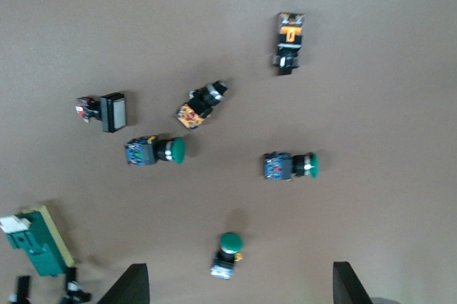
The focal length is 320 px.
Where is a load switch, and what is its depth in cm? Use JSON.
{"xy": [36, 241], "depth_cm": 48.5}
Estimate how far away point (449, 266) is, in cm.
56.9
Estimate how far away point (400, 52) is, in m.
0.42
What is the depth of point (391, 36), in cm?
41.7
